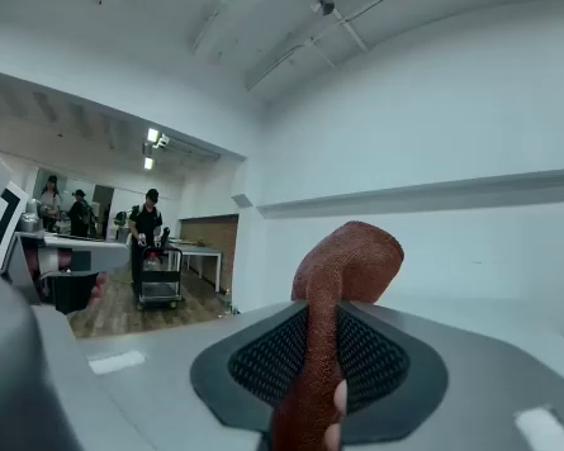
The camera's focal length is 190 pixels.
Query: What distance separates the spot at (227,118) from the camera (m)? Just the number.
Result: 2.15
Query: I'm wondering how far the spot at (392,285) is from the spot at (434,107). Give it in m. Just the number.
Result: 1.27
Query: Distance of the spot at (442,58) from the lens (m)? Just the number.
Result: 0.75
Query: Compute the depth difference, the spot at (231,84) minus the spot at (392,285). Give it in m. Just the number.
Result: 0.97
